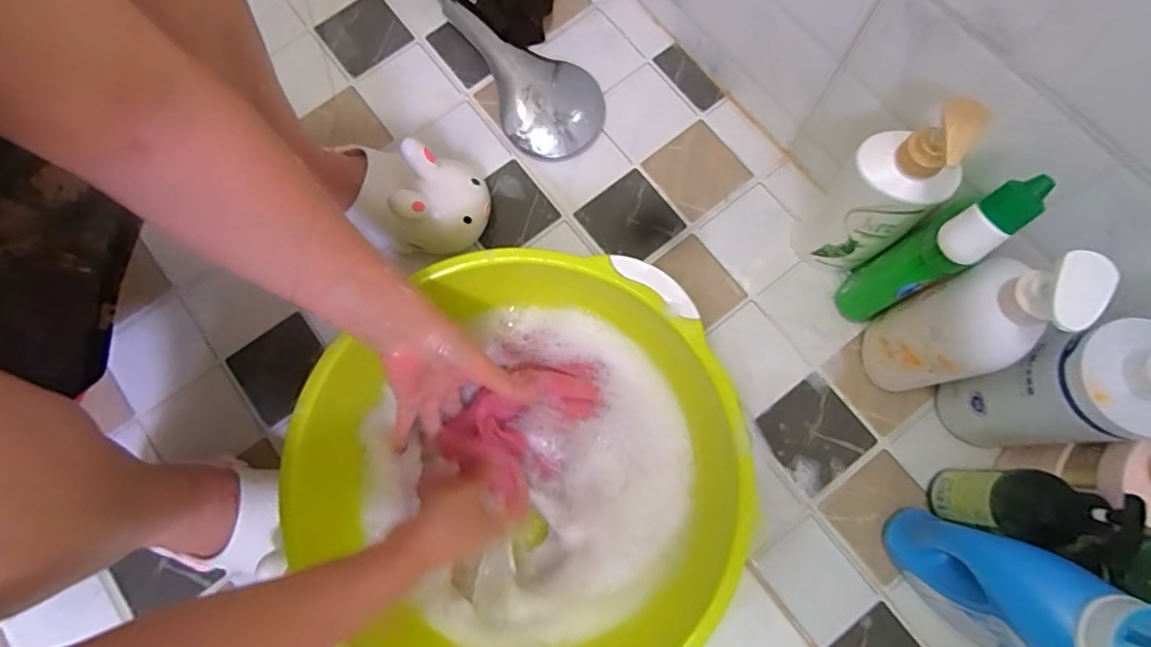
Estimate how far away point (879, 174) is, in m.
0.471
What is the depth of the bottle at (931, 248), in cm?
49.1
